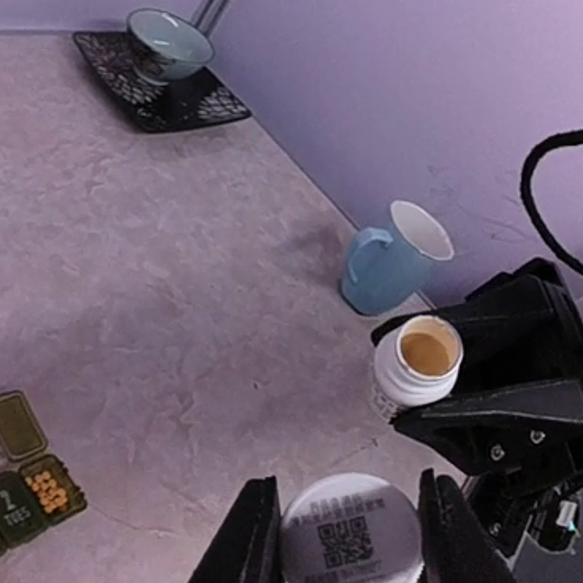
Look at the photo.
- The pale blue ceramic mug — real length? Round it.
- ~5 in
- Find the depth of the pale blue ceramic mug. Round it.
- ~22 in
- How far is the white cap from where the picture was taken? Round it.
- ~3 in
